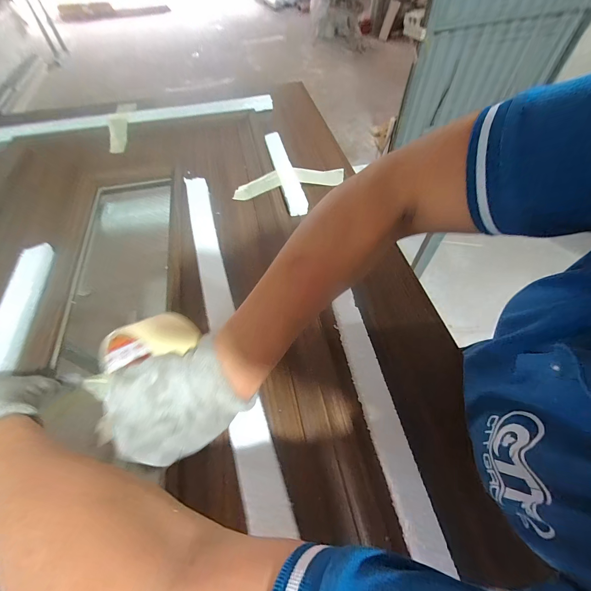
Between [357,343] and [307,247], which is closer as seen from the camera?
[307,247]

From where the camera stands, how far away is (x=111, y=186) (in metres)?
0.537

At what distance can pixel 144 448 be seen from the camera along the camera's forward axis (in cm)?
19.7

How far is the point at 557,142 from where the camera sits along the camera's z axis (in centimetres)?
15.6

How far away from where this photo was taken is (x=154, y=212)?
566 mm

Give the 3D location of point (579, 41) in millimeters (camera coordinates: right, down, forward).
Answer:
(1550, -1387, 1521)

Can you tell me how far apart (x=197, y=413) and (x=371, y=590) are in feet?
0.456

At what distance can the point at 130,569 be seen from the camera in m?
0.123

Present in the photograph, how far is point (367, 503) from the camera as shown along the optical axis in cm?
24.2

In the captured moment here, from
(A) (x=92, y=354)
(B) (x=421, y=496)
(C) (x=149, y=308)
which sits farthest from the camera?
(C) (x=149, y=308)

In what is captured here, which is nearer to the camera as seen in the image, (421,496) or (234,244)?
(421,496)

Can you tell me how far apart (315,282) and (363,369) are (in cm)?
13.3

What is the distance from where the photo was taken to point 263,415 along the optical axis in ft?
0.905

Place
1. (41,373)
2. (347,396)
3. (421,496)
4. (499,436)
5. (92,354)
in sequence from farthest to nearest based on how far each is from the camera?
1. (92,354)
2. (41,373)
3. (347,396)
4. (421,496)
5. (499,436)

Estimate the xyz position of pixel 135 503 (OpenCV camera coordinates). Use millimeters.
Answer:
(-91, 118, 158)

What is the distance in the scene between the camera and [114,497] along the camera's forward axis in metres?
0.157

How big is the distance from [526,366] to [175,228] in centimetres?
46.4

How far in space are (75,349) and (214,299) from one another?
850mm

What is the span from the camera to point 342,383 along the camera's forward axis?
302 millimetres

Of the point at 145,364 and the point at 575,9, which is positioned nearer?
the point at 145,364

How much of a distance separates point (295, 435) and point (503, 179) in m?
0.271

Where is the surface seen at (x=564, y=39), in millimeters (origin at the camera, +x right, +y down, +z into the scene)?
(1441, -1372, 1494)
